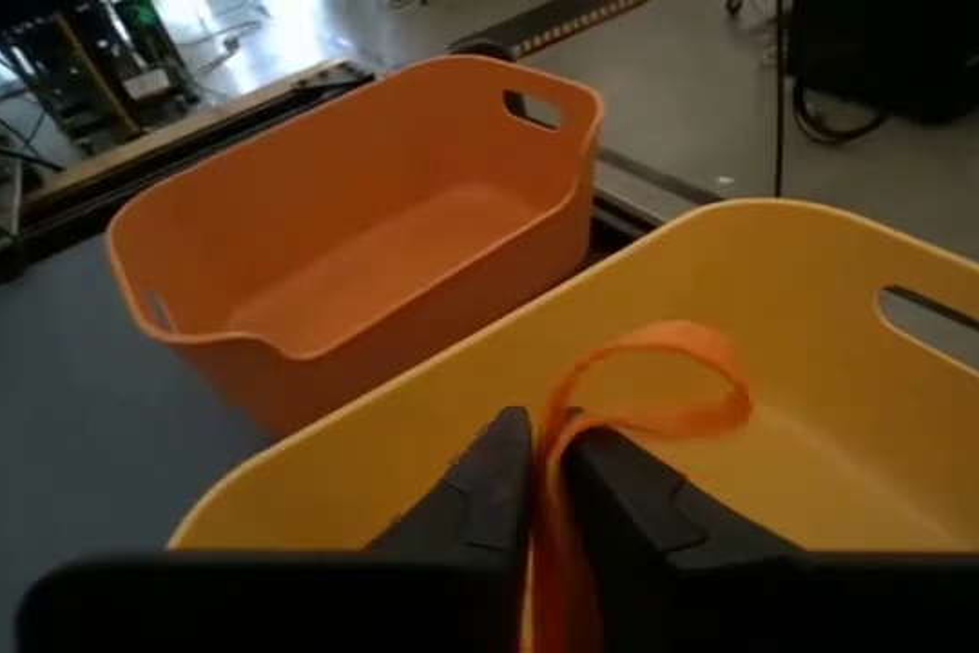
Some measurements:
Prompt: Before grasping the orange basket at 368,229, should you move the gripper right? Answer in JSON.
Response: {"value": false}

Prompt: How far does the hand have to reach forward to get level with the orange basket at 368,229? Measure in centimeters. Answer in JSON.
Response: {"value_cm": 24.6}

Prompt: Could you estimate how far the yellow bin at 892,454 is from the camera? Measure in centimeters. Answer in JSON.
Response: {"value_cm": 17.9}

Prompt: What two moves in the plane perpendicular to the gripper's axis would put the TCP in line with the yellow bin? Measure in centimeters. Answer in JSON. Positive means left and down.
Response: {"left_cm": -11.3, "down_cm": 4.4}

